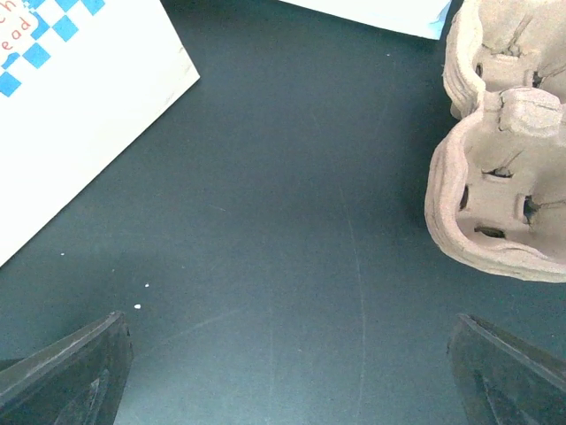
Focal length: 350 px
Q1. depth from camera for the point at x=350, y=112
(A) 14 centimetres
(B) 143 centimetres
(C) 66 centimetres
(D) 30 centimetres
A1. D

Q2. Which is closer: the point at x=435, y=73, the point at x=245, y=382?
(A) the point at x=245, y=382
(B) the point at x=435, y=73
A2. A

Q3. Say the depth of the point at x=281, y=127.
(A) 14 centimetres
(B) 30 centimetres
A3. B

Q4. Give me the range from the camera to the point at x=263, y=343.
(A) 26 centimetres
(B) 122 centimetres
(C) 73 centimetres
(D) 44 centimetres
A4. A

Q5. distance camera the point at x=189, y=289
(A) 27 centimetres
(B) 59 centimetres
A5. A

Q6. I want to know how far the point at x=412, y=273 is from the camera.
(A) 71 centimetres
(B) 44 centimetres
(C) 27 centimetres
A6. C

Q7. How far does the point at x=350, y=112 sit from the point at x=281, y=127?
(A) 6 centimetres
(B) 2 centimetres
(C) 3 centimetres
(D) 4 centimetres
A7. A

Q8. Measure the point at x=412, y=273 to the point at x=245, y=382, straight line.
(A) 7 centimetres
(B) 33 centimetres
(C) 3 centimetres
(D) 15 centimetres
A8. D

